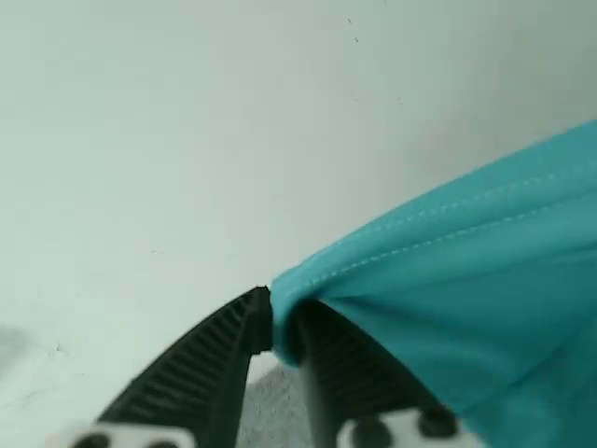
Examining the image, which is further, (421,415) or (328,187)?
(328,187)

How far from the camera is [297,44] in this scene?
0.22m

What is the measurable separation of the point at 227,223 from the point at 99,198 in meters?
0.09

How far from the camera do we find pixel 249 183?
11.00 inches

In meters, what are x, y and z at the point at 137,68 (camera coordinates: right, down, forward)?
(-0.092, -0.091, 0.245)

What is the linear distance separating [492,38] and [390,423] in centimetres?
20.7

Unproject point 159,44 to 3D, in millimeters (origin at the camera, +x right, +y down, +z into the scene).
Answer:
(-76, -101, 236)

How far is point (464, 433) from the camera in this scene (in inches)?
2.90

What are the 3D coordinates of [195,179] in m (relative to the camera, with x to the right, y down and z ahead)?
(-0.066, -0.030, 0.276)

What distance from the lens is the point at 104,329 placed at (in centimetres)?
37.9

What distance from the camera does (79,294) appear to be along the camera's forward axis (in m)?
0.35

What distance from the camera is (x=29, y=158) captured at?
27.8 centimetres

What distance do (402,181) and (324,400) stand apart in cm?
20.5

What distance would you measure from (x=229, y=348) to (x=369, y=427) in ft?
0.13

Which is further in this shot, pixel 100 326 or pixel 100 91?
pixel 100 326

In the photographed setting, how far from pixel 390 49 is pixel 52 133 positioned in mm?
212

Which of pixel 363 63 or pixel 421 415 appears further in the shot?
pixel 363 63

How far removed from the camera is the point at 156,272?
1.100 feet

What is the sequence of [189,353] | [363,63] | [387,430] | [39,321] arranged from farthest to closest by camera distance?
1. [39,321]
2. [363,63]
3. [189,353]
4. [387,430]

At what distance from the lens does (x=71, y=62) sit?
245mm

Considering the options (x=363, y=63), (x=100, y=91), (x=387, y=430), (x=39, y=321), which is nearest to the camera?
(x=387, y=430)

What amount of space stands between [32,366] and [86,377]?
0.05m

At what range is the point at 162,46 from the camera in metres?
0.24
